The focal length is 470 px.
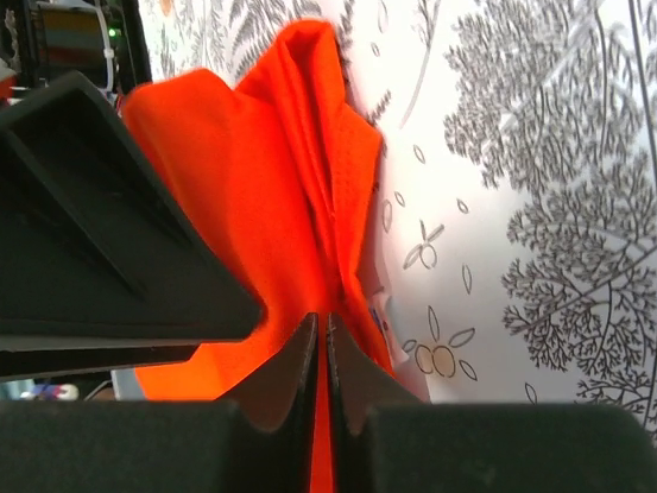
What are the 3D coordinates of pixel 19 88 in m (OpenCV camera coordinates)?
(-0.234, -0.119, 0.352)

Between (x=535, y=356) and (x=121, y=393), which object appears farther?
(x=121, y=393)

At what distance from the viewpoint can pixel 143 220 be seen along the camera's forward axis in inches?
4.95

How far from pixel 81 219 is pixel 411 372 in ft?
0.344

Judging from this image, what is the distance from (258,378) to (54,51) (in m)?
0.376

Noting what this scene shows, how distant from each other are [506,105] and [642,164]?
0.109ft

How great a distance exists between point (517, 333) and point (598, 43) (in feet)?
0.216

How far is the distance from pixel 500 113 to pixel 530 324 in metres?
0.051

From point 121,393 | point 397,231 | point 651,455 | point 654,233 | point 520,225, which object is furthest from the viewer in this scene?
point 121,393

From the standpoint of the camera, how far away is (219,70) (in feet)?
0.804

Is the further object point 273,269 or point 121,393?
point 121,393

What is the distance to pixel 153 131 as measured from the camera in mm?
152

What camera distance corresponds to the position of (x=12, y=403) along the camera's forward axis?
0.111ft

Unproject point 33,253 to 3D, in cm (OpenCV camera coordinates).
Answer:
(-6.8, 0.2, 10.6)

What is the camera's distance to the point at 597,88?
0.093 meters

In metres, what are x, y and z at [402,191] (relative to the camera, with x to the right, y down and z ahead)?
(0.022, -0.017, 0.143)

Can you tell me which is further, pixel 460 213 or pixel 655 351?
pixel 460 213

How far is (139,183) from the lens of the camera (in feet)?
0.405

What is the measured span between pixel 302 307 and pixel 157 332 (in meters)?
0.052

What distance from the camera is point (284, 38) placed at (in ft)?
0.521

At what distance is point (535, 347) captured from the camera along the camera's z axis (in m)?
0.111

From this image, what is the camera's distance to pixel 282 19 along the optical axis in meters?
0.188

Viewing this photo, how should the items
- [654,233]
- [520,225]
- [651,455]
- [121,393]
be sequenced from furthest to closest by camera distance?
[121,393]
[520,225]
[654,233]
[651,455]
